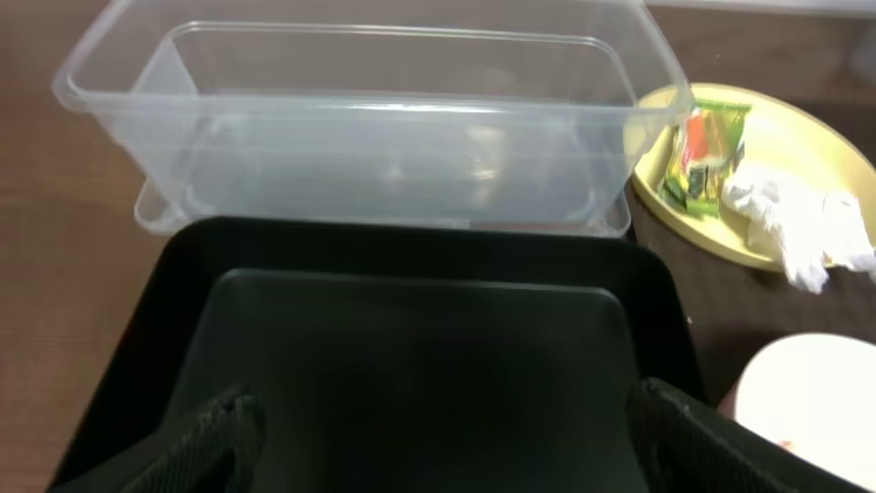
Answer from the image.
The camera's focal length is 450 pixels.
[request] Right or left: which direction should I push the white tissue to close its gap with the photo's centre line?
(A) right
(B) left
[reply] (B) left
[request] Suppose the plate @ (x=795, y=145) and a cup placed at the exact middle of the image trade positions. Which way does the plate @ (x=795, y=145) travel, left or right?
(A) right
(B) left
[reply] (B) left
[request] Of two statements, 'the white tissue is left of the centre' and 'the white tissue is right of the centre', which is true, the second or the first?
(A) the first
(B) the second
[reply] (B) the second
